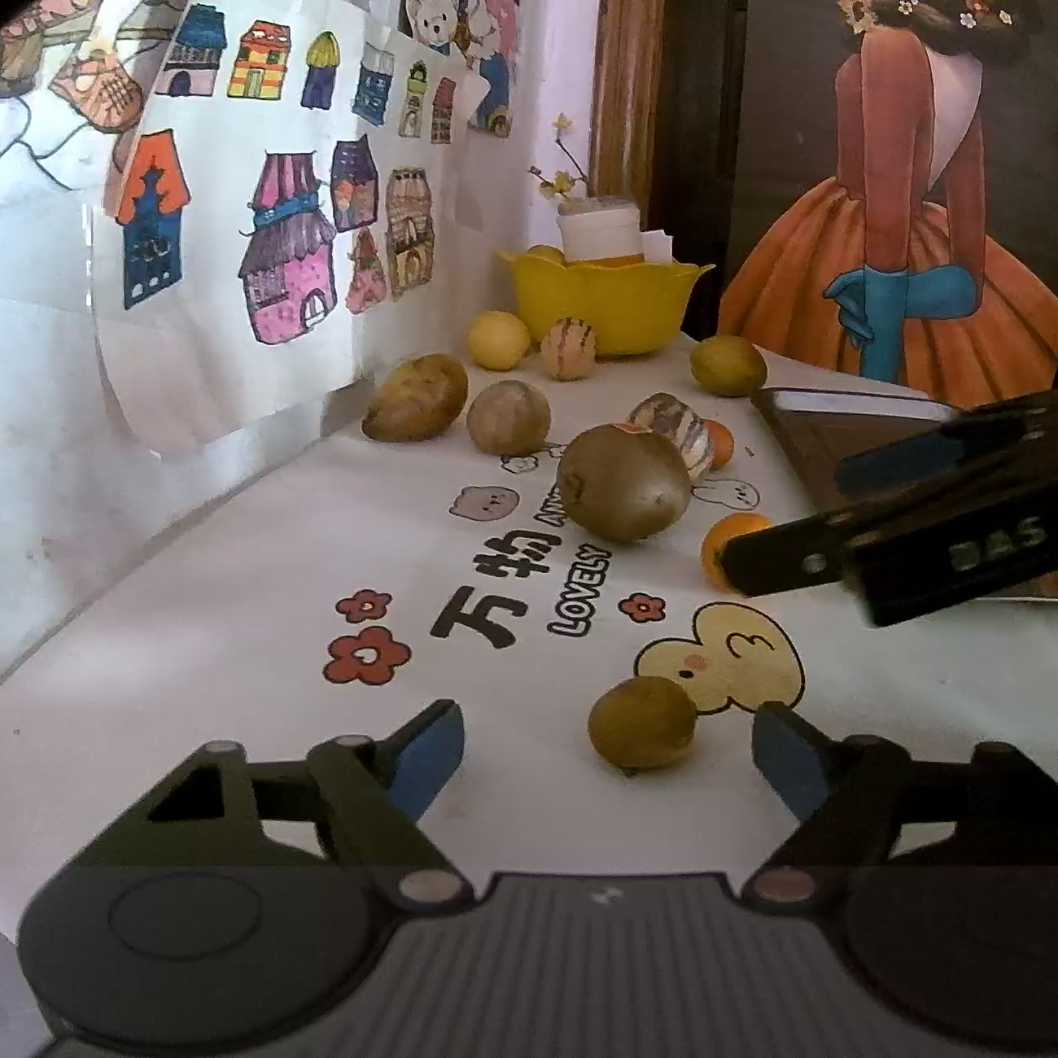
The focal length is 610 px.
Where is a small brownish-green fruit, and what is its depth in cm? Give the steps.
Location: (640, 725)
Edges: (588, 731), (697, 715)
Size in the image = √((697 - 588)² + (731 - 715)²) = 110 px
Actual size ≈ 3.1 cm
Distance = focal length · actual size / size in the image = 610 · 3.1 / 110 = 17.2 cm
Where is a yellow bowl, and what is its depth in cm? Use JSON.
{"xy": [636, 306], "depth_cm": 52.9}
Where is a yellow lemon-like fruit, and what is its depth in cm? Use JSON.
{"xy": [496, 336], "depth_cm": 50.1}
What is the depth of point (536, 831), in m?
0.15
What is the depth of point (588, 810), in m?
0.16
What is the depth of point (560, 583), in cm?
24.8
